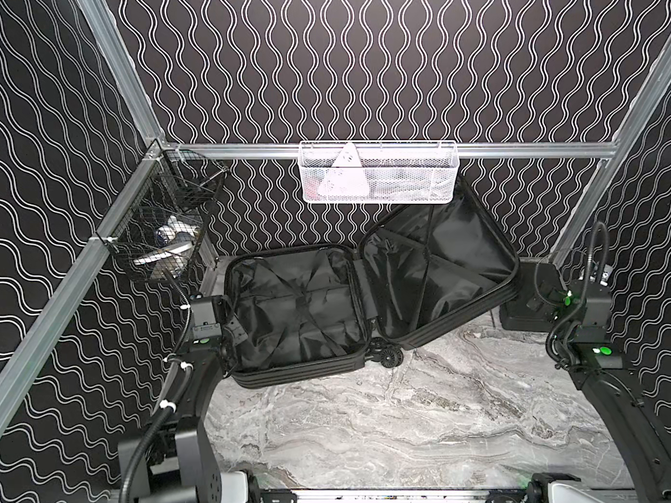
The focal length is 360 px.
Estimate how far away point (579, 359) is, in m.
0.558
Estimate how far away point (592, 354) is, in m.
0.550
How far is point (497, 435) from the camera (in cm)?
86.4
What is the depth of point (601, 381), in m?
0.521
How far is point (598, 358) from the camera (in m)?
0.546
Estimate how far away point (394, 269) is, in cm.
109.3
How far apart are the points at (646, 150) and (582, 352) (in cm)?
64.1
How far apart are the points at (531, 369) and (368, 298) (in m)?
0.478
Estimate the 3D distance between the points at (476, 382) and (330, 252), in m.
0.570
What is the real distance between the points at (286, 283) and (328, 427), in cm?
40.9
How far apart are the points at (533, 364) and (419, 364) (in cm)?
31.1
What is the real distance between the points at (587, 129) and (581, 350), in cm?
67.6
